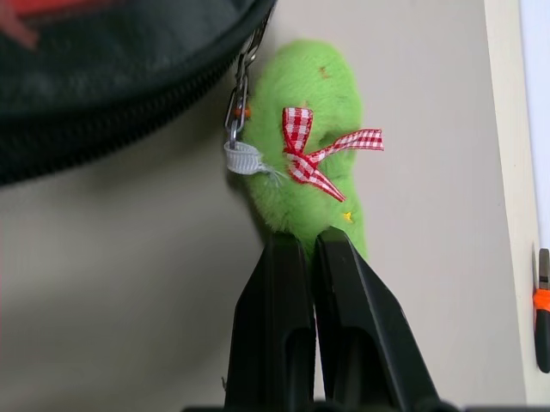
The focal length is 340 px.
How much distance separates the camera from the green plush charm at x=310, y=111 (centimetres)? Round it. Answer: About 9 cm.
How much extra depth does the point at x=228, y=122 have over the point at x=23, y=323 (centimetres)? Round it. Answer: About 2 cm.
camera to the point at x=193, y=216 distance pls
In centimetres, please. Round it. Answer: About 9 cm.
